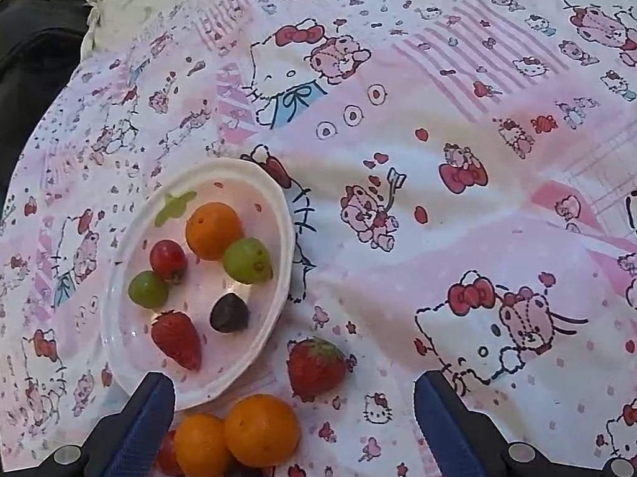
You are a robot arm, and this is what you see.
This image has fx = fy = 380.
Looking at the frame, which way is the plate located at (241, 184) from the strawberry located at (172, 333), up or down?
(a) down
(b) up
b
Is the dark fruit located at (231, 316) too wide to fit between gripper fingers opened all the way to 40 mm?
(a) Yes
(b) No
b
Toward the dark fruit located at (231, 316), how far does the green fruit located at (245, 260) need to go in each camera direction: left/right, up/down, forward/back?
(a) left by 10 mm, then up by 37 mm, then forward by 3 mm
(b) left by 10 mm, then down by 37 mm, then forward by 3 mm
b
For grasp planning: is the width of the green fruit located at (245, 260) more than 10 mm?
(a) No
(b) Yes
b
